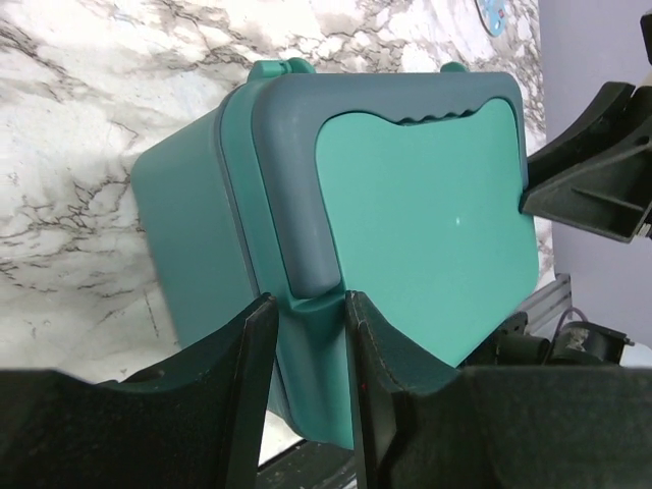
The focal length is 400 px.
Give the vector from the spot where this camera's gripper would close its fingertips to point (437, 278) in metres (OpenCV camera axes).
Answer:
(0.058, -0.005, 0.041)

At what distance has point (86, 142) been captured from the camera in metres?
0.225

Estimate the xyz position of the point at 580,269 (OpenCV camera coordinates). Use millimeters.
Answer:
(469, 37, 741)

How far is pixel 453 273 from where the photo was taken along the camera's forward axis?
0.657 feet

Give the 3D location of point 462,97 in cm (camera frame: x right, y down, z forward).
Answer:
(6.8, -7.9, 20.5)

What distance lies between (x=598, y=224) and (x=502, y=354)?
319 mm

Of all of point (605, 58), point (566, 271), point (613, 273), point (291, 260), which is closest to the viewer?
point (291, 260)

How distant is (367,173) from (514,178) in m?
0.139

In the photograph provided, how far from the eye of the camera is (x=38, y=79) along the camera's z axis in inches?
8.25

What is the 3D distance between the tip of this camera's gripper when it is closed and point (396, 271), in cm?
4.2

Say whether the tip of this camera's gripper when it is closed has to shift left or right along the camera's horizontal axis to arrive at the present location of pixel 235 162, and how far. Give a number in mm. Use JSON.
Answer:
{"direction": "left", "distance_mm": 26}

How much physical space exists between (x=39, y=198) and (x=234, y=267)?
129 millimetres

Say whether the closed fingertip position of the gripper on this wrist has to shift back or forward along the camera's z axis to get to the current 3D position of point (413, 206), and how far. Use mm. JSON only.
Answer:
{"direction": "forward", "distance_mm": 27}

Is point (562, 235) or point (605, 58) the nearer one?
point (605, 58)

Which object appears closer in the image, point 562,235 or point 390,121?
point 390,121

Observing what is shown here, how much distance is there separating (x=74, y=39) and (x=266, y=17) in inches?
5.54

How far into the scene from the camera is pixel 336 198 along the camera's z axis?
14.5 centimetres

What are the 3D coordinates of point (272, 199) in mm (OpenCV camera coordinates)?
(-19, -17, 135)

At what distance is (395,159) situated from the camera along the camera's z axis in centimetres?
16.8

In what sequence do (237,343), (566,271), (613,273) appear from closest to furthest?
1. (237,343)
2. (613,273)
3. (566,271)

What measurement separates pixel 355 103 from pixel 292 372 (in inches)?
4.09

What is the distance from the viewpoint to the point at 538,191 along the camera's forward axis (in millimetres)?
252

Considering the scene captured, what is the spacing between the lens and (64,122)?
0.217 meters

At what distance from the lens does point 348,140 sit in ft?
0.491

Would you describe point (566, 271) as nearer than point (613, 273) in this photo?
No

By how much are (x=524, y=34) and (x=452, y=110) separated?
0.581 metres

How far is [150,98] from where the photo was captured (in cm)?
24.8
